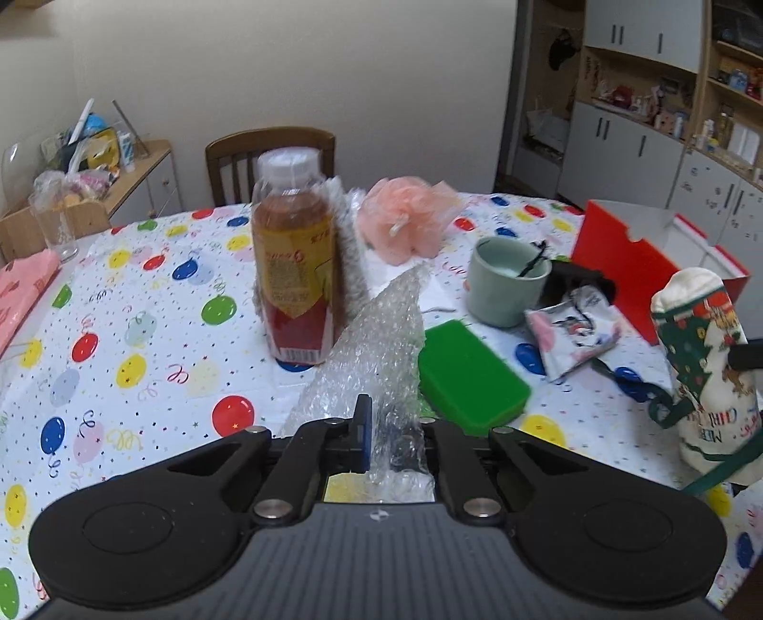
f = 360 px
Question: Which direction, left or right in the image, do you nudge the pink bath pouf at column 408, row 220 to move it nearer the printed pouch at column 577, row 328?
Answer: right

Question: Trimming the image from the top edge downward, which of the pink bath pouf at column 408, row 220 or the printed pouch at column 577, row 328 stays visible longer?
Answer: the printed pouch

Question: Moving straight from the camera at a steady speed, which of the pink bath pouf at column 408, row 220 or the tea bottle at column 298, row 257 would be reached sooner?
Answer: the tea bottle

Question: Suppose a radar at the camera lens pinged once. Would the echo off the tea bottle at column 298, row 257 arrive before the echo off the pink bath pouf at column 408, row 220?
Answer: yes

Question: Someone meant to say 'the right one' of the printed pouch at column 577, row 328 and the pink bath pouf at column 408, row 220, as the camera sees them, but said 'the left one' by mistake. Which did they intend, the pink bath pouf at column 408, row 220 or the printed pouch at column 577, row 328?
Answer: the printed pouch

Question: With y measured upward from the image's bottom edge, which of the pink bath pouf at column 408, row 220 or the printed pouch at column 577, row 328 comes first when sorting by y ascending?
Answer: the printed pouch

